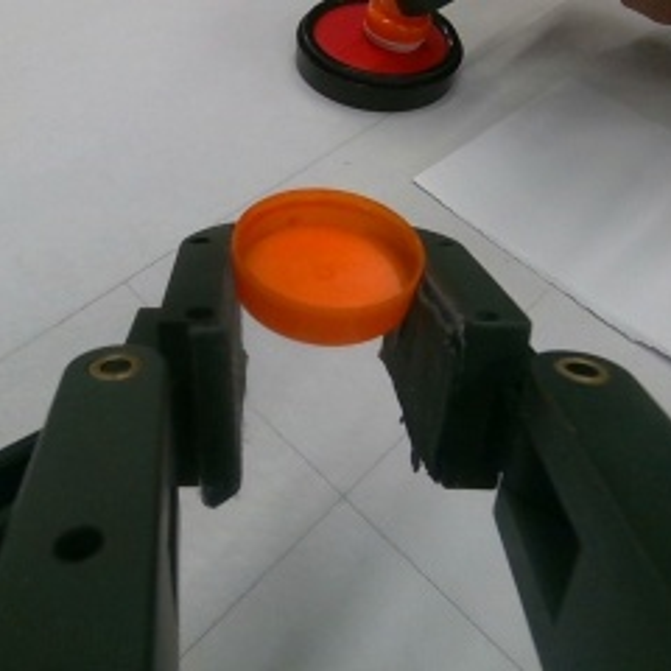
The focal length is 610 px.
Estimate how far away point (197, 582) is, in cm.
13.9
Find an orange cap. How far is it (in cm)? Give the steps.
Pixel: (328, 258)
Endpoints: (233, 267), (423, 267)
Size in pixels = 423 − 233 = 190 px
True size ≈ 3.2 cm
Depth = focal length × true size / size in pixels = 610 × 3.2 / 190 = 10.3 cm
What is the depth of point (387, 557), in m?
0.145
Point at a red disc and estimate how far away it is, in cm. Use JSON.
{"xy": [342, 40], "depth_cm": 24.8}
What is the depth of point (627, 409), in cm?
7.0
